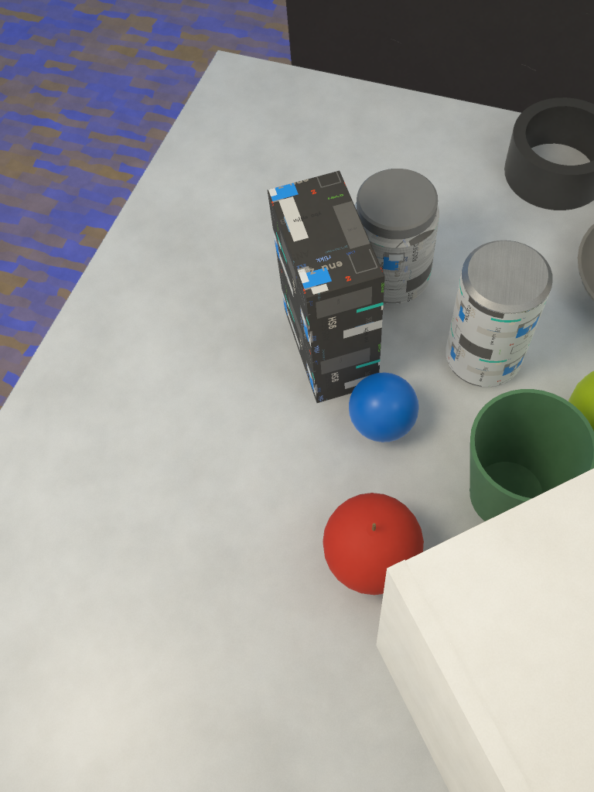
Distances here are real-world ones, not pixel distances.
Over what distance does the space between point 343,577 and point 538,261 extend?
27.1cm

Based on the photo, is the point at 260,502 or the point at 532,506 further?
the point at 260,502

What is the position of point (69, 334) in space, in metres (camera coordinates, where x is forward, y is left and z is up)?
(0.711, 0.211, 0.057)

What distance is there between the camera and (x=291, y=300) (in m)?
0.618

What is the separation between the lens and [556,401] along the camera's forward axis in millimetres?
538

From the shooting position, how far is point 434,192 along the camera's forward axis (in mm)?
622

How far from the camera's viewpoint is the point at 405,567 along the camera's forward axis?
1.219ft

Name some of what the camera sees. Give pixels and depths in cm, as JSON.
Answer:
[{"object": "cup", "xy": [525, 448], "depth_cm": 59.9}]

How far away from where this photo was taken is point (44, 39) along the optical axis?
191.6 centimetres

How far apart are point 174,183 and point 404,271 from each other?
280 millimetres

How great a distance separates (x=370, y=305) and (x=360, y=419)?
10.0 cm

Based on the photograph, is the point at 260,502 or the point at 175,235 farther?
the point at 175,235

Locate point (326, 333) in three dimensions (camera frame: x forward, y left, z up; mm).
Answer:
(566, -21, 46)

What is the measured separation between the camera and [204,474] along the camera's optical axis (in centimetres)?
63.7

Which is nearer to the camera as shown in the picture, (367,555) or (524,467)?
(367,555)

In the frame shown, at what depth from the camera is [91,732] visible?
551 mm

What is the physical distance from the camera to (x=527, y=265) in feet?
1.852

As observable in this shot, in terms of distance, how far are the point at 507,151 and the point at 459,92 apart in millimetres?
352
